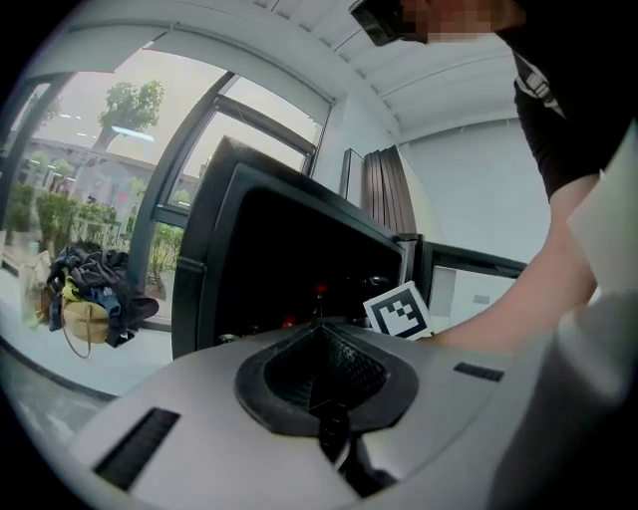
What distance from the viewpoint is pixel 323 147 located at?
106.3 cm

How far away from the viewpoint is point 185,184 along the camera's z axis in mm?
644

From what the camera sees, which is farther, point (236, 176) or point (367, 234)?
point (367, 234)

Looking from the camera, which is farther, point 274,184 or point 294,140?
point 294,140

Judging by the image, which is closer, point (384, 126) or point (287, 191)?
point (287, 191)

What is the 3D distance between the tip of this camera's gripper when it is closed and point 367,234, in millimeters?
147

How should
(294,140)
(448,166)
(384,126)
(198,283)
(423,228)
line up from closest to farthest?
1. (198,283)
2. (423,228)
3. (294,140)
4. (448,166)
5. (384,126)

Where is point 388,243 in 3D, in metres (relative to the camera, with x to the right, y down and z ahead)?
(0.126, -0.016, 0.260)

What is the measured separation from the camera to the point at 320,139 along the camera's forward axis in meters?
1.113

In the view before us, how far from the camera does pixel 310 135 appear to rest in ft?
3.655

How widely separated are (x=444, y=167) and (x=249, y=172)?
6.369 ft

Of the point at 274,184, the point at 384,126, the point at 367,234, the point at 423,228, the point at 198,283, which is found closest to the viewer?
the point at 198,283

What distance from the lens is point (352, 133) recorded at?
1007 millimetres

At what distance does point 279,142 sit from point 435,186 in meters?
1.538

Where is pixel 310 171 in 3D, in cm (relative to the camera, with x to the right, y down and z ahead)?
(-6.7, -62.5, 108.4)

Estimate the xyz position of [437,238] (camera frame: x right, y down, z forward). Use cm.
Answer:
(86.7, -10.2, 94.4)

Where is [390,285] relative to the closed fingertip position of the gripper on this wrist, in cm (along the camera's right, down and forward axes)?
(14.4, 1.7, 19.2)

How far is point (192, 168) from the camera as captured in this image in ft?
2.148

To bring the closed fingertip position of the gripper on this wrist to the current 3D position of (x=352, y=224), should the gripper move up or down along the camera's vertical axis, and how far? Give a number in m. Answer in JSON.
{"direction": "up", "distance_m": 0.090}

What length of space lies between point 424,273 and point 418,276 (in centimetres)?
1.3

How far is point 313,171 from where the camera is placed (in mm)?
1083

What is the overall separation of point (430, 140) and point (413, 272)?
2073mm

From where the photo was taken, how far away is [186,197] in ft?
2.156

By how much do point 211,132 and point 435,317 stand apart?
1.357 m

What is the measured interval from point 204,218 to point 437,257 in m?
0.367

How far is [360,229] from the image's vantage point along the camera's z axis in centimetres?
20.4

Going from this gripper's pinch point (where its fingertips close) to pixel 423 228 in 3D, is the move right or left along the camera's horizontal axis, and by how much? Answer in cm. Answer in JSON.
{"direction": "right", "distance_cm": 53.1}
